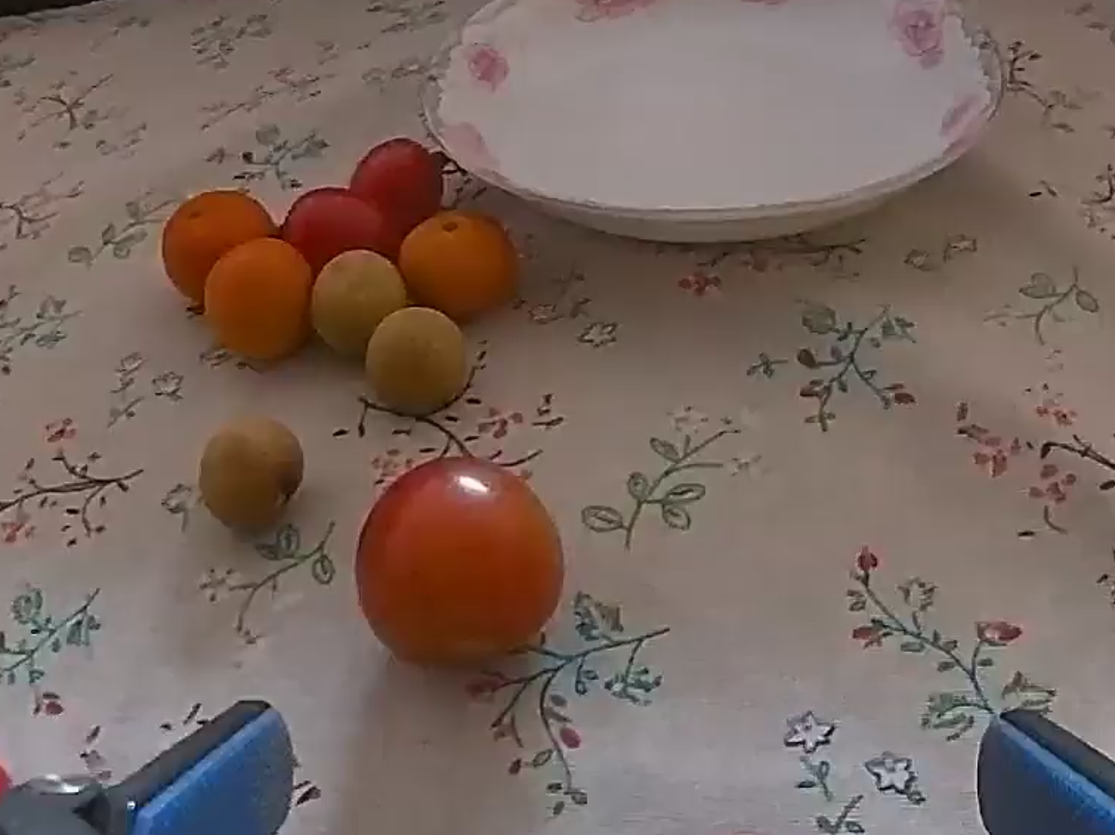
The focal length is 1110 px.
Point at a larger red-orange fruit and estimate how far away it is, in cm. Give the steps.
Pixel: (462, 559)
Edges: (355, 562), (562, 562)
Apparent size = 562 - 355 = 207 px
Physical size: about 4.2 cm
Distance from the camera = focal length * physical size / apparent size = 1110 * 4.2 / 207 = 22.5 cm
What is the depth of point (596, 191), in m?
0.328
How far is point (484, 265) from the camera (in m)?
0.296
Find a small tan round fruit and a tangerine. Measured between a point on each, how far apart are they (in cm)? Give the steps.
Small tan round fruit: at (413, 352), depth: about 27.5 cm
Tangerine: at (256, 293), depth: about 28.6 cm
Difference across the image: about 5.0 cm
Depth difference = 28.6 - 27.5 = 1.1 cm
Total distance = sqrt(difference across the image^2 + depth difference^2) = sqrt(5.0^2 + 1.1^2) = 5.1 cm
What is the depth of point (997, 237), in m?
0.312
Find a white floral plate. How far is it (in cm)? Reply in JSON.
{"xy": [700, 92], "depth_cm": 36.8}
